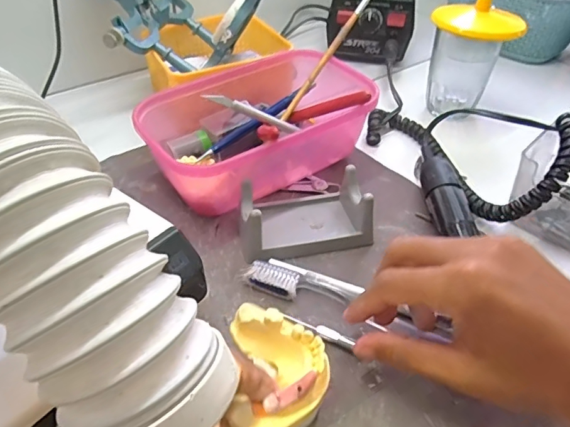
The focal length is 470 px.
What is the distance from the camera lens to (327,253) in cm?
35.0

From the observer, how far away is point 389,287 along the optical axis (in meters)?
0.250

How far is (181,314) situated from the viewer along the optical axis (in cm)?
15.8

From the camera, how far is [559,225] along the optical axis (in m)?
0.373

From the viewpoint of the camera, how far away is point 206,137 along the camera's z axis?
405 millimetres

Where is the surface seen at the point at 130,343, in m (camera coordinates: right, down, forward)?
(-0.047, 0.040, 0.142)

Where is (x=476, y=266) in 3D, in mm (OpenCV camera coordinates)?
(88, 25, 223)

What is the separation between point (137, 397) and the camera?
14.2 centimetres

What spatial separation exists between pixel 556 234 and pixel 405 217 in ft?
0.360

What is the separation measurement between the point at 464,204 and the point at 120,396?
0.291 metres

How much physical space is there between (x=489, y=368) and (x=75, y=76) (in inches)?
21.52

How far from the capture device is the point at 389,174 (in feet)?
1.405

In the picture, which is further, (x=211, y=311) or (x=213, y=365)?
(x=211, y=311)

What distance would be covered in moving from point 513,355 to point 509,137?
0.944ft

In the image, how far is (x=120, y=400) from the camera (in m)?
0.140

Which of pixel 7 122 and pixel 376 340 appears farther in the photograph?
pixel 376 340

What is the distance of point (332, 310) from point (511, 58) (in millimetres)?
480

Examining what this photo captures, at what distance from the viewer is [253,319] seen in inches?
10.41

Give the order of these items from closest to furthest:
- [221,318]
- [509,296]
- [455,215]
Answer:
[509,296] < [221,318] < [455,215]

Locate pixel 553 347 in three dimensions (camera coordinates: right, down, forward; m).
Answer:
(0.117, 0.059, 0.212)

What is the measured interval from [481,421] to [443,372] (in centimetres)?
4.9

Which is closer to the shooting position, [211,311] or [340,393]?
[340,393]

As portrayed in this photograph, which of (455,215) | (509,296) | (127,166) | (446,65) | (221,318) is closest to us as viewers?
(509,296)
